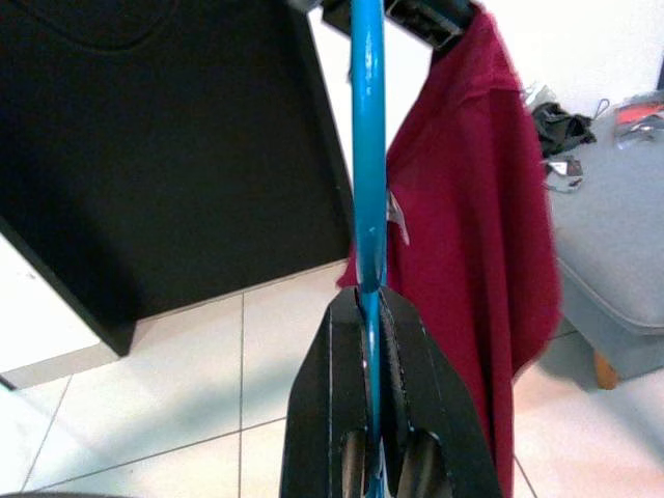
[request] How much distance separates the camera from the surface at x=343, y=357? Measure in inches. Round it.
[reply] 3 in, roughly.
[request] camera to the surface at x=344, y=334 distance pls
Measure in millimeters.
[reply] It's roughly 81 mm from the lens.
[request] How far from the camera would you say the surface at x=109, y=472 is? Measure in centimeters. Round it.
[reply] Roughly 100 cm.
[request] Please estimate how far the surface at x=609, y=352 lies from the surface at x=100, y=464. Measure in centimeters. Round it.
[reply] Around 116 cm, point to point.
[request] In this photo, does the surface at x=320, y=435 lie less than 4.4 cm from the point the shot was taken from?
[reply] No
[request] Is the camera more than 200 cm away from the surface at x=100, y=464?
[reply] No
